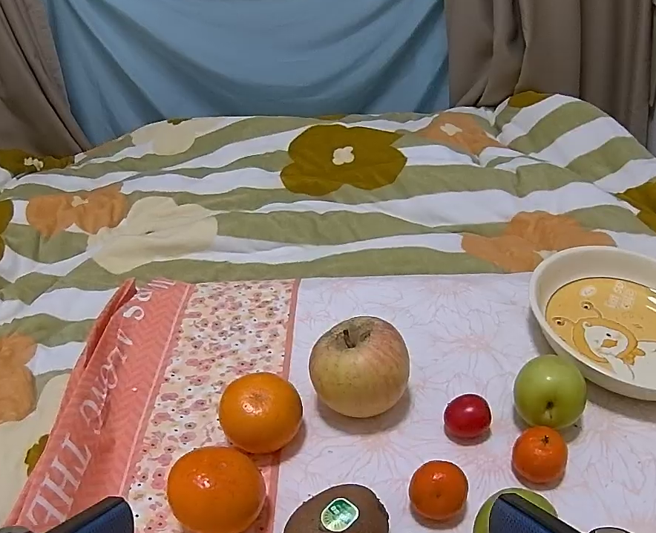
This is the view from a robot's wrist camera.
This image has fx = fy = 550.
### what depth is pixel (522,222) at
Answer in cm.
about 95.6 centimetres

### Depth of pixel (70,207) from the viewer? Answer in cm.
about 109.6 centimetres

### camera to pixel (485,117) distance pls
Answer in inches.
about 55.9 inches

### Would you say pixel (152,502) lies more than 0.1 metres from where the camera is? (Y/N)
Y

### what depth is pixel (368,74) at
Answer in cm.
about 162.2 centimetres

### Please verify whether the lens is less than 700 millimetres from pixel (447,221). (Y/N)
N

